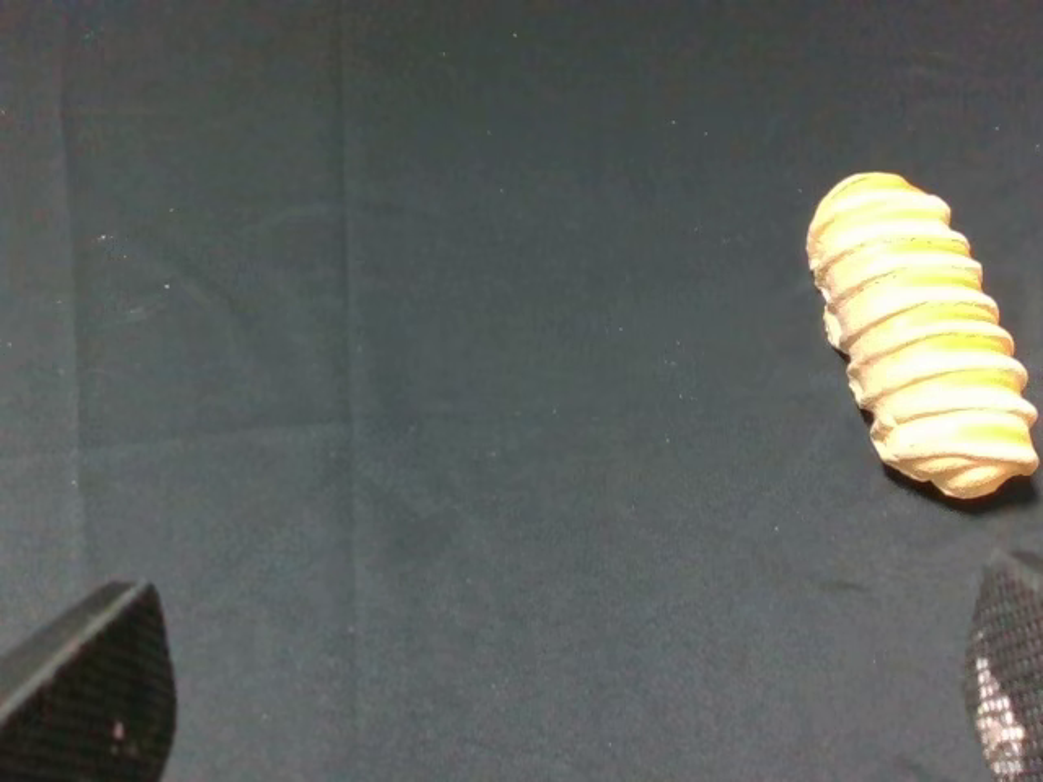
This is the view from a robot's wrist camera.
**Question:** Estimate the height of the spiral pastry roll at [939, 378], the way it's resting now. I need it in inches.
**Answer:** I'd say 1.6 inches.

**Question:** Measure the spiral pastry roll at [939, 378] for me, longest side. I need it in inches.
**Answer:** around 5.6 inches

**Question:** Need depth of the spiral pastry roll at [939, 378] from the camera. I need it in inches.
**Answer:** That's 14.5 inches.

